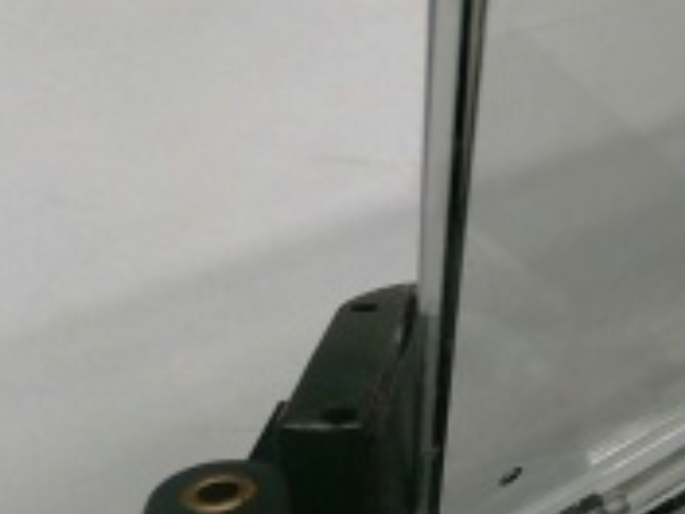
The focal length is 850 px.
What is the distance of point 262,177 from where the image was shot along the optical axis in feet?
0.708

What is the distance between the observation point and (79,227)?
205 millimetres

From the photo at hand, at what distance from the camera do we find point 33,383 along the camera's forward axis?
0.181m

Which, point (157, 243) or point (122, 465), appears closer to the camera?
point (122, 465)

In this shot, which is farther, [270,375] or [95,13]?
[95,13]

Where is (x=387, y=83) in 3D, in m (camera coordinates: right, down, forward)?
(0.013, -0.048, 0.238)

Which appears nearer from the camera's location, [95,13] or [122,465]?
[122,465]

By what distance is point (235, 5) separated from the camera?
0.254 metres

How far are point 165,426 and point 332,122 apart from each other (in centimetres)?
9.2

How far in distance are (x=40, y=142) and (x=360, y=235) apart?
0.262 ft

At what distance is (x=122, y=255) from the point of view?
0.201 meters

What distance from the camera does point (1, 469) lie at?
0.170 meters

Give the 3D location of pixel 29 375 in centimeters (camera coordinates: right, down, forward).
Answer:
(-6.2, 2.4, 18.2)

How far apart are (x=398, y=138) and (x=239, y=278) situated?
59 mm

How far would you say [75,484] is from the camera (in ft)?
0.552

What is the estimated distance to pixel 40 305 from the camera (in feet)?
0.631

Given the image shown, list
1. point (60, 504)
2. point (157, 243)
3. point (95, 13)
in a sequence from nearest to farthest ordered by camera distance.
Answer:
point (60, 504) < point (157, 243) < point (95, 13)

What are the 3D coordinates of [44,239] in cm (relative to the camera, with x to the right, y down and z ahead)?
(-6.5, -0.3, 20.3)

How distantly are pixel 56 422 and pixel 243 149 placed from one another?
0.080 meters

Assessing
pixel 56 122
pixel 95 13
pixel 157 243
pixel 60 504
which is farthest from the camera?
pixel 95 13

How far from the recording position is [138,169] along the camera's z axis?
21.6cm

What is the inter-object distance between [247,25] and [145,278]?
0.089m

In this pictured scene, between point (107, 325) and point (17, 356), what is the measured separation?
18 mm
